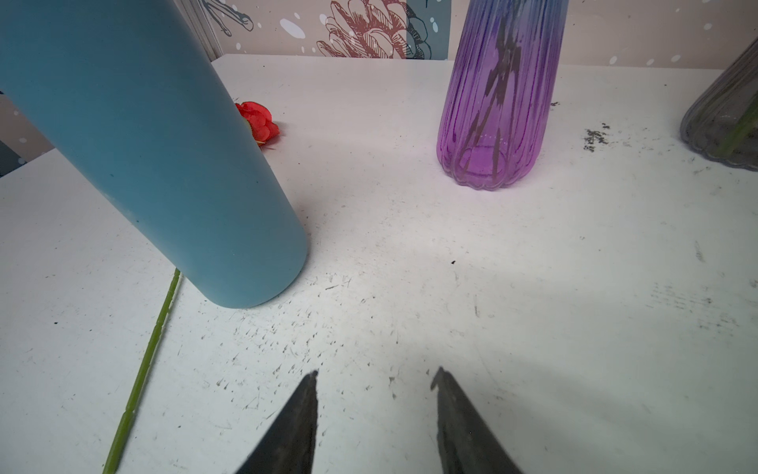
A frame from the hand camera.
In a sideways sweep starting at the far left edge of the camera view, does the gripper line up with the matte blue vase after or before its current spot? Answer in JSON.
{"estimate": "before"}
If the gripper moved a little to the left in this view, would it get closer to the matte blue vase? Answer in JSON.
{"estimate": "yes"}
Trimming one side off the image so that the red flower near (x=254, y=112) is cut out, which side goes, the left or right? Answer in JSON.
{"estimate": "left"}
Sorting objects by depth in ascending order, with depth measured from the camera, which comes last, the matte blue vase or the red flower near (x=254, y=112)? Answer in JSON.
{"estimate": "the red flower"}
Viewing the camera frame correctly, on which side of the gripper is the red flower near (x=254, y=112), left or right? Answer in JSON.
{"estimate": "left"}
